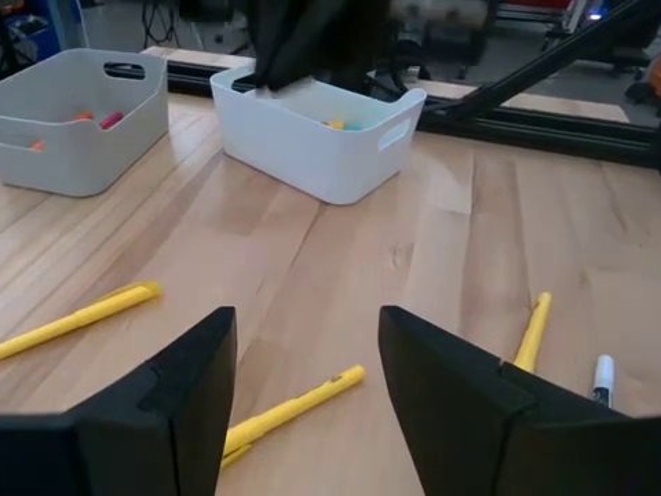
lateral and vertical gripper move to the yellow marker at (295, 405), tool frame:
right: 0.4 centimetres and down: 11.9 centimetres
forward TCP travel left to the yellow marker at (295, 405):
11.9 centimetres
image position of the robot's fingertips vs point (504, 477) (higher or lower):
higher
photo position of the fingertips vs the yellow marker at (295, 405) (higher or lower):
higher
